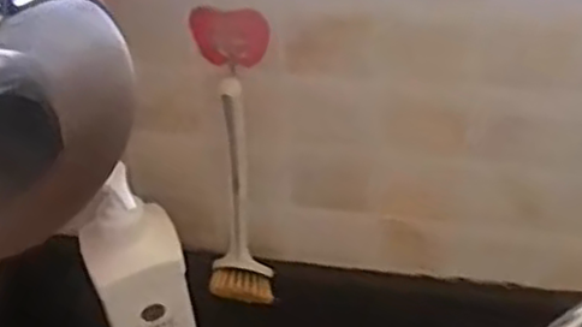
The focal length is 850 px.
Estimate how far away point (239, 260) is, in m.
0.72
